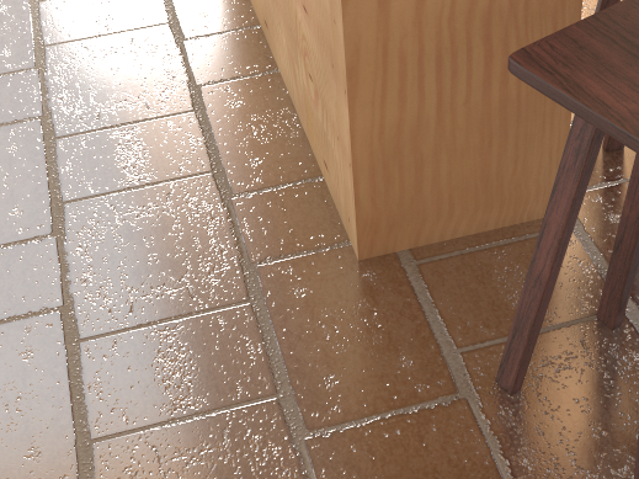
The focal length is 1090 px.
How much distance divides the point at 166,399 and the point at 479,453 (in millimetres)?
688

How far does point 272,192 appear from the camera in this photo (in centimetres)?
290

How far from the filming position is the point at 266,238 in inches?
109

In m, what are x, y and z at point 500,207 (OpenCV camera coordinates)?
(0.45, -0.08, 2.69)

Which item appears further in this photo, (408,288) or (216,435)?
(408,288)

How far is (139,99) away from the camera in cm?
327

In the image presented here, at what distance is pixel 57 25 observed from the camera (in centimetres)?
362

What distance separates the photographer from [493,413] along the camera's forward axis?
231cm

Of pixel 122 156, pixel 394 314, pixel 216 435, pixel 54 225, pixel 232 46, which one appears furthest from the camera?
pixel 232 46

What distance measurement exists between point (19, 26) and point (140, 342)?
61.4 inches

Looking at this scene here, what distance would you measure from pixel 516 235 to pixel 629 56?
1.00 meters

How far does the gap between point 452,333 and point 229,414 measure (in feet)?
1.76

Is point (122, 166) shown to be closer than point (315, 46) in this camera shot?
No

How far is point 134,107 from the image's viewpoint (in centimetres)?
324

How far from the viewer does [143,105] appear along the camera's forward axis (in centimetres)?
324

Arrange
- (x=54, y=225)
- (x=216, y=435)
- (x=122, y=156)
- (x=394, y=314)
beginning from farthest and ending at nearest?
(x=122, y=156) → (x=54, y=225) → (x=394, y=314) → (x=216, y=435)

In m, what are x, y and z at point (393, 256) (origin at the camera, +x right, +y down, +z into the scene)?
(0.18, 0.04, 2.69)

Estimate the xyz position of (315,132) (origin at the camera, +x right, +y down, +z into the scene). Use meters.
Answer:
(-0.01, -0.28, 2.90)

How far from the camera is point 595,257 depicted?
2.63 meters

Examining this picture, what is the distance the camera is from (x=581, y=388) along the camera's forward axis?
2.34m

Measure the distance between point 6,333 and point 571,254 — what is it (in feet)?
4.47

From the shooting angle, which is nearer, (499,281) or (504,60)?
(504,60)

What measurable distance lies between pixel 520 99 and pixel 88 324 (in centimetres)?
114
